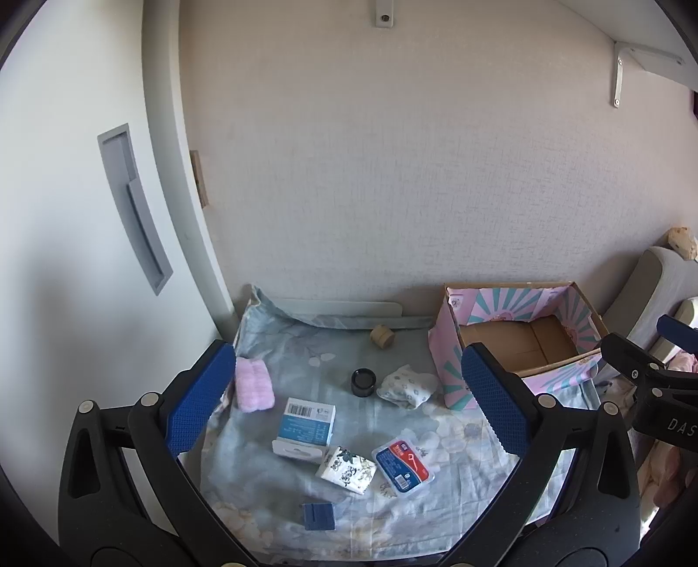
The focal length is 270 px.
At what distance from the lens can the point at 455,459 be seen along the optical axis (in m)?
0.279

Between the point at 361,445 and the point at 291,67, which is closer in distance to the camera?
the point at 291,67

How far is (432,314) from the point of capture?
0.468 metres

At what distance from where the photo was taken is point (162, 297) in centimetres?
28.7

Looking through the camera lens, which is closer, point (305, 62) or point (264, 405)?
point (305, 62)

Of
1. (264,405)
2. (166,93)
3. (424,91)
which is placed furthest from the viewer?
(264,405)

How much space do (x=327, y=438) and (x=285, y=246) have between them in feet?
0.860

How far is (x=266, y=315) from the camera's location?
396 mm

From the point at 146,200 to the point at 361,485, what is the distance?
409 mm

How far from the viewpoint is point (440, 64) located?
213 mm

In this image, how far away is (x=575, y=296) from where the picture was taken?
408 millimetres

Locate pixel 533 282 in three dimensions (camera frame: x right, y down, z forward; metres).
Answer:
(0.355, 0.003, 0.429)

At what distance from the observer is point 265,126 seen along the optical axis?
24.9 cm

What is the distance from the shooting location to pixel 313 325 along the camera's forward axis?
1.416ft

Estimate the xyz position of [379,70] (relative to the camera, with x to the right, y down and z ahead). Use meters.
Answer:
(0.033, -0.226, 0.221)

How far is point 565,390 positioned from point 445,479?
28.1cm

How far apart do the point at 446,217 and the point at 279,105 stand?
10.10 inches
